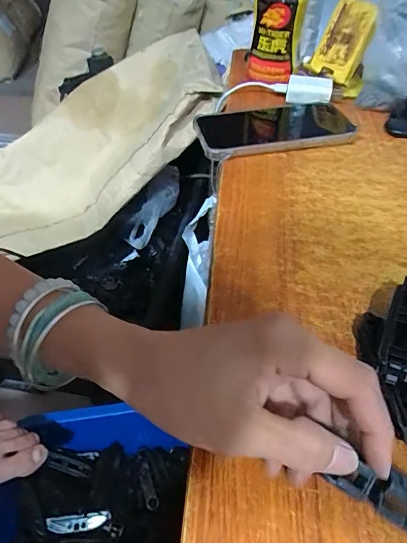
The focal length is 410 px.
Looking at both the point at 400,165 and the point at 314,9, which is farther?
the point at 314,9

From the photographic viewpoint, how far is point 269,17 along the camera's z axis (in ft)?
1.586

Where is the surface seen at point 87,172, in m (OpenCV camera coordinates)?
(-0.217, -0.185, 0.757)

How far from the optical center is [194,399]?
0.165 metres

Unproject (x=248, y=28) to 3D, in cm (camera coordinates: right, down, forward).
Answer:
(10.5, -57.0, 94.7)

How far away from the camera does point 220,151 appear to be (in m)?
0.405

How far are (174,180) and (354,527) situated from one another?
2.446 feet

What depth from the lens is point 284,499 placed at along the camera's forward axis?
200 mm

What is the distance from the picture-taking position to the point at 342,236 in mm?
338

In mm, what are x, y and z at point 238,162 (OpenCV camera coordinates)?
(36, -111, 412)

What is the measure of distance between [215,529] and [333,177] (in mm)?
320

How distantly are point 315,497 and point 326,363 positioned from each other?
8.3cm

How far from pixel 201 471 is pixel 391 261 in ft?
0.698

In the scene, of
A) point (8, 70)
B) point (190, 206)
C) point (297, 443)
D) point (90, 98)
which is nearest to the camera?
point (297, 443)

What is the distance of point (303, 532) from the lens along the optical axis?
7.53 inches

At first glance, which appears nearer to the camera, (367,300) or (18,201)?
(367,300)

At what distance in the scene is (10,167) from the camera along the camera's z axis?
0.762 meters

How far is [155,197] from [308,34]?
39.6cm

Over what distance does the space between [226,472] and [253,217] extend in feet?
0.692

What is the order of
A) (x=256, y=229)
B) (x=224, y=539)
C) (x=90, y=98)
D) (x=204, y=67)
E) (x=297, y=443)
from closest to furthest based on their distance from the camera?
(x=297, y=443)
(x=224, y=539)
(x=256, y=229)
(x=204, y=67)
(x=90, y=98)

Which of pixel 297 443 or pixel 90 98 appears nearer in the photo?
pixel 297 443

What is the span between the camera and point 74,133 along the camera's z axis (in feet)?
2.475

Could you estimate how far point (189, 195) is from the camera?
0.901 meters
